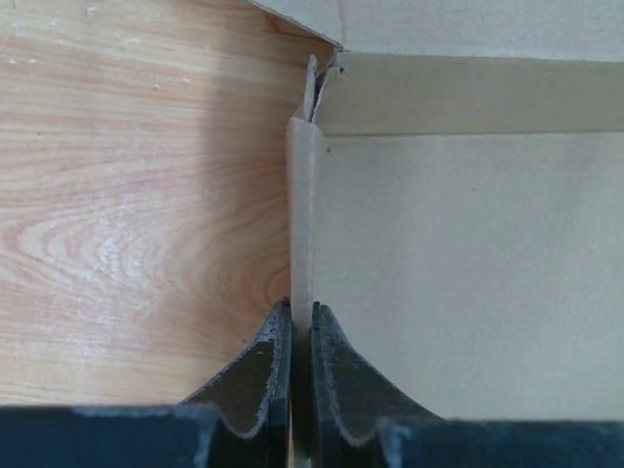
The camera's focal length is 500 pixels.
1. What's the as-the-crow-flies distance from the point at (571, 307) to the point at (406, 232) (cm)? A rough figure will do.
~8 centimeters
2. closest to cam between the point at (221, 85) and the point at (571, 307)?
the point at (221, 85)
3. Tell me how far into the scene the point at (96, 323) sits, measured from the camera. (Unit: cm) A rough figure will do.
~17 centimeters
4. How much distance separates the camera from the point at (383, 404) (cm)? A rough figure will do.
~8 centimeters
